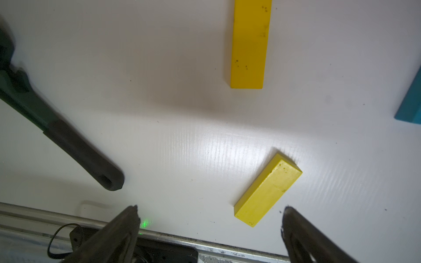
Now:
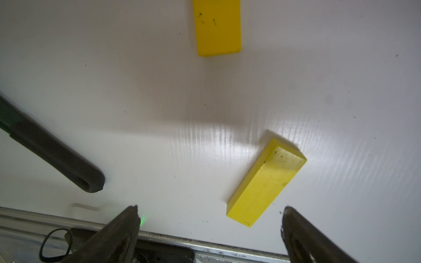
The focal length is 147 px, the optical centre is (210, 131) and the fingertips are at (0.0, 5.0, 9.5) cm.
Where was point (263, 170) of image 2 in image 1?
[268, 178]
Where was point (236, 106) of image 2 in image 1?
[252, 127]
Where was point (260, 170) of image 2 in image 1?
[267, 178]
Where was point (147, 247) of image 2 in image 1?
[154, 247]
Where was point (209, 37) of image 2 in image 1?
[241, 76]
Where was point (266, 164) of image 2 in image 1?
[271, 173]
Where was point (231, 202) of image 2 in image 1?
[238, 205]
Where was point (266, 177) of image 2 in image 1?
[270, 184]
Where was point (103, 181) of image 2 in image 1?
[123, 180]
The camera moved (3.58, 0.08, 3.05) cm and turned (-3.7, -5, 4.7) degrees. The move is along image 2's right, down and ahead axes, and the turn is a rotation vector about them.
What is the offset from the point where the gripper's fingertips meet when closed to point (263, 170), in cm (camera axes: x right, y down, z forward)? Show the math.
In image 1: (268, 178)
Lens distortion: small
With the camera's turn undone = (268, 178) rotated by (3.7, 5, -4.7) degrees = (286, 164)
Parallax in x = 286 - 263 = 23 px
Pixels from centre = 286 - 210 = 76 px
Depth = (focal length * move right - pixels from centre * move ahead) / parallax = (147 * 3.58 - 76 * 3.05) / 23 = (526.26 - 231.8) / 23 = 294.46 / 23 = 12.8 cm
Right of the camera ~ 4.6 cm
Down from the camera ~ 3.2 cm
Offset = (right, down, depth) - fingertips = (4.6, 3.2, 12.8) - (0.0, 5.0, 9.5) = (4.6, -1.8, 3.3) cm
Between the fingers? no
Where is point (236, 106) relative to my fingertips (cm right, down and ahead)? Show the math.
In image 1: (252, 127)
Lens distortion: small
With the camera's turn undone = (252, 127) rotated by (3.7, 5, -4.7) degrees = (266, 113)
Parallax in x = 266 - 236 = 30 px
Pixels from centre = 266 - 210 = 56 px
Depth = (focal length * move right - pixels from centre * move ahead) / parallax = (147 * 3.58 - 56 * 3.05) / 30 = (526.26 - 170.8) / 30 = 355.46 / 30 = 11.8 cm
Right of the camera ~ 2.1 cm
Down from the camera ~ -1.8 cm
Offset = (right, down, depth) - fingertips = (2.1, -1.8, 11.8) - (0.0, 5.0, 9.5) = (2.1, -6.8, 2.3) cm
Between the fingers? no
